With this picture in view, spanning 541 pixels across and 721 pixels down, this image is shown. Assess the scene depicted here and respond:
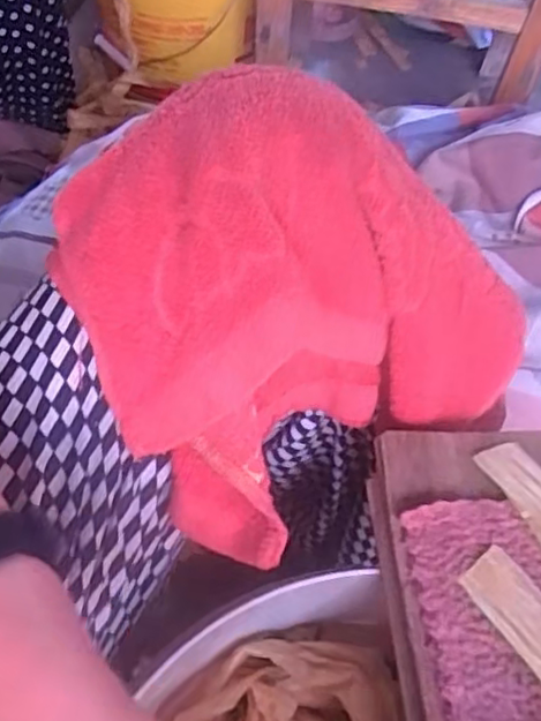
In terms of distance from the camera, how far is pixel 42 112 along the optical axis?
755 mm

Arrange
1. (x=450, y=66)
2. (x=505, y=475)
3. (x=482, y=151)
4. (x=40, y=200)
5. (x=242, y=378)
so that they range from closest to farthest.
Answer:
(x=242, y=378) < (x=505, y=475) < (x=40, y=200) < (x=482, y=151) < (x=450, y=66)

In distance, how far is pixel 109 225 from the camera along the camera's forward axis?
320mm

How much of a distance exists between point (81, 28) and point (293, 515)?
2.765 ft

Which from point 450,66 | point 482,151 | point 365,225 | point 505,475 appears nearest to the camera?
point 365,225

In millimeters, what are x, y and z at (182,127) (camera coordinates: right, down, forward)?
(-39, -103, 319)

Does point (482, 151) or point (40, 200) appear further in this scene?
point (482, 151)

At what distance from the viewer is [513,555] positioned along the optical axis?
350mm

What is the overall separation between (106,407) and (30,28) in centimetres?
46.8

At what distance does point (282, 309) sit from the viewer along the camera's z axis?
0.949ft

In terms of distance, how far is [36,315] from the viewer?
33.8cm

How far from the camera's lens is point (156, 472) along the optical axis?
1.103ft

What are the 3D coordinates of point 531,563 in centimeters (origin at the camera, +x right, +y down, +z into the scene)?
(11.3, 8.8, 34.8)

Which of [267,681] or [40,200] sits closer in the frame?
[267,681]

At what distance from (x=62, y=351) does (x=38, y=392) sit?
0.069 ft

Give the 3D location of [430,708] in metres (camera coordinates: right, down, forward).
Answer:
(0.063, 0.138, 0.318)

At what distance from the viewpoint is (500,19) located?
30.72 inches

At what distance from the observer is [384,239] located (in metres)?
0.334

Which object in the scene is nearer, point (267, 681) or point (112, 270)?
point (112, 270)

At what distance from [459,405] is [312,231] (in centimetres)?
13.4

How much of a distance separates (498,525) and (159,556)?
159 millimetres

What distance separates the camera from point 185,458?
0.323 m

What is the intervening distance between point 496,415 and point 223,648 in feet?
0.633
